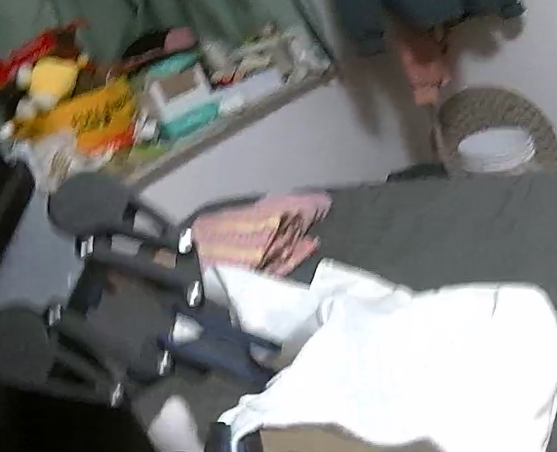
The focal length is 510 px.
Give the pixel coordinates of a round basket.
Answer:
(497, 127)

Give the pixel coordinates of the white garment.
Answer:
[419, 358]

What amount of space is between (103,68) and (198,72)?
1.063 feet

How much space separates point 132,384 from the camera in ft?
0.701

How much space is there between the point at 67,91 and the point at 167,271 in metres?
1.266

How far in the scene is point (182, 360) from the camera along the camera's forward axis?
0.733 ft

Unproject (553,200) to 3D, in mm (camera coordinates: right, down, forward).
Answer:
(377, -49, 627)

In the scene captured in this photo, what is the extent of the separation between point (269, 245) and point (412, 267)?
7.75 inches

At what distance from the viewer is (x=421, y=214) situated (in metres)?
0.732

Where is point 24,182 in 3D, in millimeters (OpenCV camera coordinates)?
(-127, -26, 234)

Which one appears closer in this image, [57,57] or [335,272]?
[335,272]

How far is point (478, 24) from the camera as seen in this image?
1667 mm

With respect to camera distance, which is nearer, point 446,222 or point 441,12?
point 446,222

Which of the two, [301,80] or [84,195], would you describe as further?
[301,80]

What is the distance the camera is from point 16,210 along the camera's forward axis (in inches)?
9.22

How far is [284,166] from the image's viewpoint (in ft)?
4.714

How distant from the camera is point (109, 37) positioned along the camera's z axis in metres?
1.728

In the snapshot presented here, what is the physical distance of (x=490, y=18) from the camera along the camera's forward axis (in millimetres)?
1626

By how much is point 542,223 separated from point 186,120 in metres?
0.929
